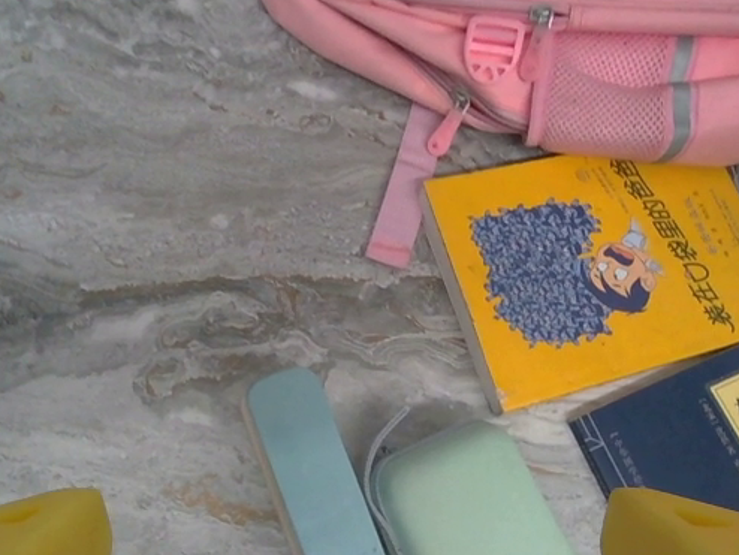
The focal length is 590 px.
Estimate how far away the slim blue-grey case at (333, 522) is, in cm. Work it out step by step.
True size ~ 3.7 cm
Endpoints: (289, 539), (369, 509)
Size in the image = sqrt((369 - 289)**2 + (539 - 509)**2) = 85 px
Distance = focal length * true size / size in the image = 590 * 3.7 / 85 = 25.7 cm
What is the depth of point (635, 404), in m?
0.330
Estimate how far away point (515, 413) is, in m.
0.331
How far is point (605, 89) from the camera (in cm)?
34.5
